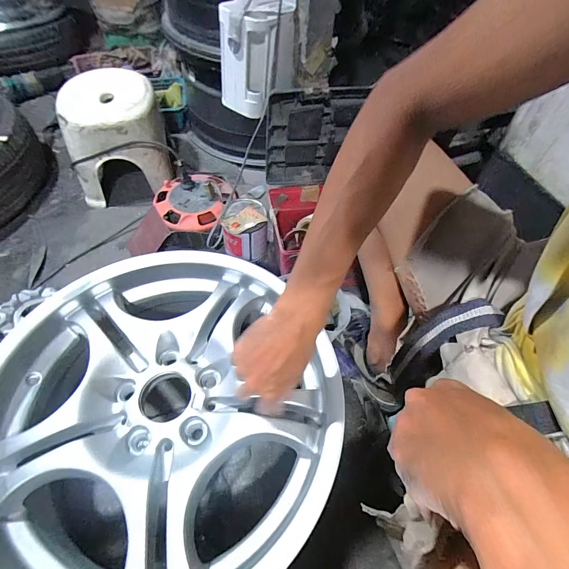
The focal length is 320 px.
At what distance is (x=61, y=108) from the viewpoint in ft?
2.27

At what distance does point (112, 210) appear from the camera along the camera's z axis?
839 millimetres

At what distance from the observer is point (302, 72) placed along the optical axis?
1.922 feet

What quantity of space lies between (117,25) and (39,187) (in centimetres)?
61.6

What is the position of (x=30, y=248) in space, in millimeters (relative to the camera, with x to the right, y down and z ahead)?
(-597, -84, 754)

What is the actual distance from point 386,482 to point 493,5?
25.13 inches

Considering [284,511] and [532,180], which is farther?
[532,180]

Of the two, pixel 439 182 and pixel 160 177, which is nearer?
pixel 439 182

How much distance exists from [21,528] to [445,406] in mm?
465

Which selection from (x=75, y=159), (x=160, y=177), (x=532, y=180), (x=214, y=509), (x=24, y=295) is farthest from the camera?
(x=160, y=177)

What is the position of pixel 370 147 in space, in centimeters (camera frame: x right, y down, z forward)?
(7.8, -12.3, 29.3)

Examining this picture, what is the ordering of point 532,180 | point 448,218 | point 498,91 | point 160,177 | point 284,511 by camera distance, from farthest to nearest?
point 160,177 → point 532,180 → point 448,218 → point 284,511 → point 498,91

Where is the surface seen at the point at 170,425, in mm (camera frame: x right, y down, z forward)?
(-146, 181, 411)

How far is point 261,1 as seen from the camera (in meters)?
0.55

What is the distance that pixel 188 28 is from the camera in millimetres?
723

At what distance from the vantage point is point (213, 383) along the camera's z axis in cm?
46.6

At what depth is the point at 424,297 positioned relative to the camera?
43.6 cm

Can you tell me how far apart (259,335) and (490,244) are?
0.31 m

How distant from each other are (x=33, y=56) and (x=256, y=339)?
127.6 centimetres

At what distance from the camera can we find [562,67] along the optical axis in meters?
0.21

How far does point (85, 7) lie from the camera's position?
1112mm

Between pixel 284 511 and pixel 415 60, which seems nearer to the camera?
pixel 415 60

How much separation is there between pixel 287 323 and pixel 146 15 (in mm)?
1201
